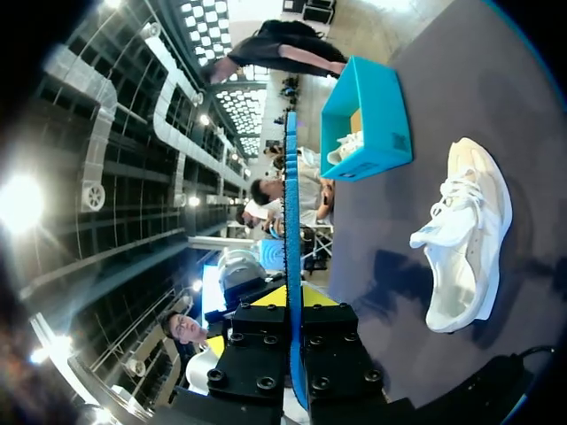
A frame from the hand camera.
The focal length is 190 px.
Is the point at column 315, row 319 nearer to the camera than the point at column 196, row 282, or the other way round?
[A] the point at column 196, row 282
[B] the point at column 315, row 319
B
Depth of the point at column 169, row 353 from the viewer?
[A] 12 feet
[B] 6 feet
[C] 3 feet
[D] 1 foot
A
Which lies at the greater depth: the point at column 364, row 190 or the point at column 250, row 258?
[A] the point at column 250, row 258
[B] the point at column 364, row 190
B
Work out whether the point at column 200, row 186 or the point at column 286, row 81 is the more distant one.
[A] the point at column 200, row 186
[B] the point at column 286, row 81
A
